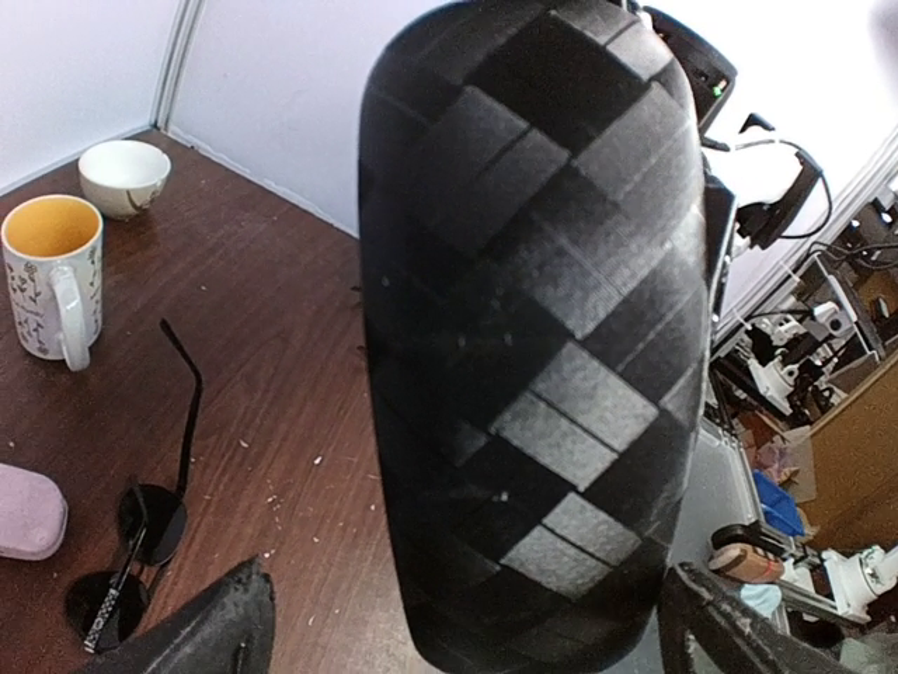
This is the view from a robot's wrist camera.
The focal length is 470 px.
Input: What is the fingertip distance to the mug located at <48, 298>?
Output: about 370 millimeters
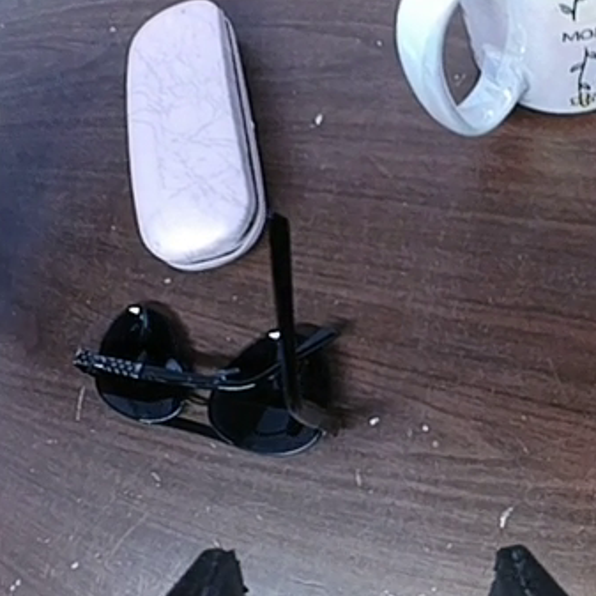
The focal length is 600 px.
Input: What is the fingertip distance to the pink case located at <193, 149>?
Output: about 223 millimeters
